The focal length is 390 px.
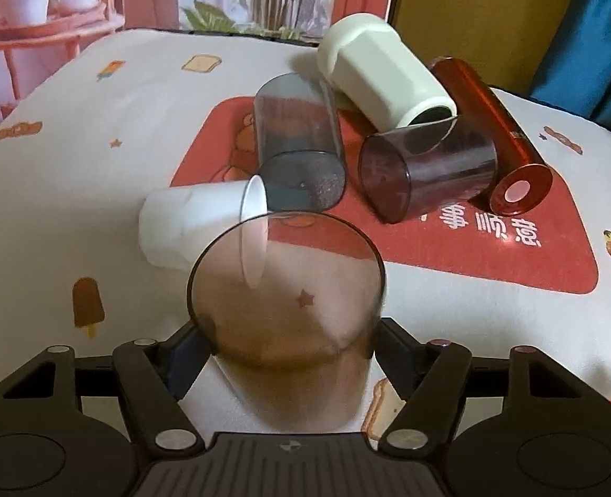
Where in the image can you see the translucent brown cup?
(287, 295)

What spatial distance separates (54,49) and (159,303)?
670 millimetres

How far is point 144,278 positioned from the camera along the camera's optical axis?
0.745 feet

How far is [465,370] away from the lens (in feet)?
0.287

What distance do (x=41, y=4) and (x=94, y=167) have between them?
1.745 feet

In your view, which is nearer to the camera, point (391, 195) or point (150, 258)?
point (150, 258)

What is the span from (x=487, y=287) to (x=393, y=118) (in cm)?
14.7

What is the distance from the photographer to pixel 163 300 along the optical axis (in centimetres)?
22.1

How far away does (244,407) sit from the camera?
19.0cm

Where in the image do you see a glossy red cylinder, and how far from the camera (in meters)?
(492,137), 0.283 meters

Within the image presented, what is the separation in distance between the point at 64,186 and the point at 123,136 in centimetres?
7.2

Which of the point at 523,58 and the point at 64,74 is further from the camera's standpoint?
the point at 523,58

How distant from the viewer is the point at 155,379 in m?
0.082

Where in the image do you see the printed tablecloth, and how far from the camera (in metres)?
(9, 200), 0.249 metres

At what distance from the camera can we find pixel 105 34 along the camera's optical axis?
22.46 inches

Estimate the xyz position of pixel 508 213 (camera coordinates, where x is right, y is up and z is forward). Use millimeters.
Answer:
(170, 28, 296)

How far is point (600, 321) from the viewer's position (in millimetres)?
242

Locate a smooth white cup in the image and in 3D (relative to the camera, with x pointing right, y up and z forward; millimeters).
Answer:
(198, 224), at (-55, 12, 197)

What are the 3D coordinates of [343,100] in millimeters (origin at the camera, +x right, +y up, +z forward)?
(38, 147, 372)

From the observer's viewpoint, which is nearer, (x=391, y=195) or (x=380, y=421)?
(x=380, y=421)

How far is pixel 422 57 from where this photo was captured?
589 mm
